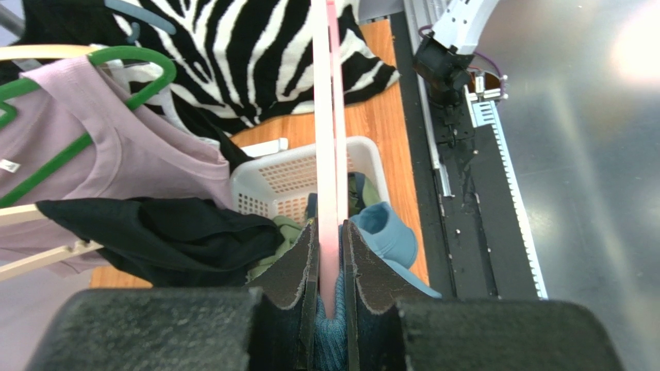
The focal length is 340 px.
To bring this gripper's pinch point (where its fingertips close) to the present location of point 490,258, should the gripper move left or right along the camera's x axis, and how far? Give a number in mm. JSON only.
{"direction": "right", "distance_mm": 250}

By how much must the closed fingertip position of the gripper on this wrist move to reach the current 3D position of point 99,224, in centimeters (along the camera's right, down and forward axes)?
(-22.4, 1.6, 16.7)

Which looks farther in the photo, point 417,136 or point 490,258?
point 417,136

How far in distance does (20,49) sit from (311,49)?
0.428 meters

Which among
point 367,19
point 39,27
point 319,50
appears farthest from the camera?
point 367,19

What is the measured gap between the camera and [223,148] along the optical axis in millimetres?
517

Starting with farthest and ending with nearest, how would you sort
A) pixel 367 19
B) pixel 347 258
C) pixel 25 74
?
1. pixel 367 19
2. pixel 25 74
3. pixel 347 258

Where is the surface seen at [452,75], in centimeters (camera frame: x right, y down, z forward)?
(18.8, -18.1, 53.2)

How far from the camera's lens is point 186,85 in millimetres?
683

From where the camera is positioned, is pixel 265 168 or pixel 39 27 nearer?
pixel 39 27

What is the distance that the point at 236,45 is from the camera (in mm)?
629

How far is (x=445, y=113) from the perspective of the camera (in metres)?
0.629

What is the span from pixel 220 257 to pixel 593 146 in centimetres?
62.1

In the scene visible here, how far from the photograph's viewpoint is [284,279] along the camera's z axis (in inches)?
3.27

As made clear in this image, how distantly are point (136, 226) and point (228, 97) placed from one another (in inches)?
16.92

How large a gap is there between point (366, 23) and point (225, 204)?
1.810 feet

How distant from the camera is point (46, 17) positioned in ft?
1.003

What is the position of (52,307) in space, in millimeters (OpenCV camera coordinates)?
(-544, 229, 638)

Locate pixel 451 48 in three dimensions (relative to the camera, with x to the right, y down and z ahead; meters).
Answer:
(0.177, -0.212, 0.502)

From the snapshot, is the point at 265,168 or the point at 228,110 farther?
the point at 228,110

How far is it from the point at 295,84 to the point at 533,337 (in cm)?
69.0

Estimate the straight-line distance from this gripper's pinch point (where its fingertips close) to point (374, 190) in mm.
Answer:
382

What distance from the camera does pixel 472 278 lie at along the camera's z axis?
0.531m

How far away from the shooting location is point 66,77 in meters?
0.293

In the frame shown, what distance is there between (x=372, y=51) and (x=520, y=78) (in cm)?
30.7

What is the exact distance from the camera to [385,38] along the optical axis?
75.1cm

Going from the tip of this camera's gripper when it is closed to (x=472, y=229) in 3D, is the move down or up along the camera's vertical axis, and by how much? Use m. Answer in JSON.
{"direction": "down", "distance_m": 0.049}
